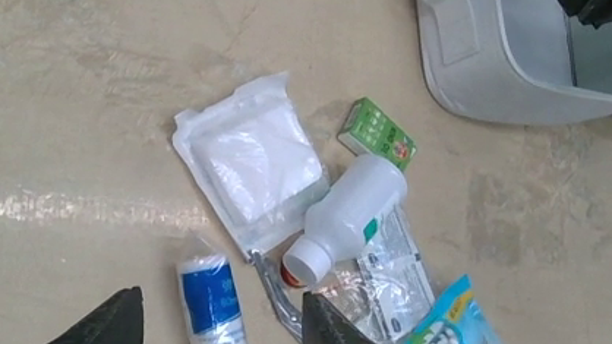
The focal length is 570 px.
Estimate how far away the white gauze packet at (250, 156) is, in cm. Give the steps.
Actual size ≈ 10.3 cm
Endpoints: (225, 99), (287, 237)
Apparent size = sqrt((287 - 225)^2 + (237 - 99)^2) = 151 px
Depth = focal length * actual size / apparent size = 570 * 10.3 / 151 = 38.9 cm
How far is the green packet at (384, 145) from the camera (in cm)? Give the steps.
Actual size ≈ 6.0 cm
Endpoints: (348, 114), (406, 164)
Apparent size = sqrt((406 - 348)^2 + (164 - 114)^2) = 77 px
Depth = focal length * actual size / apparent size = 570 * 6.0 / 77 = 44.4 cm
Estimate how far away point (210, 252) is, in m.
0.37
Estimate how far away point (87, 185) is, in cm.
33.3
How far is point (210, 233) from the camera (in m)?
0.37
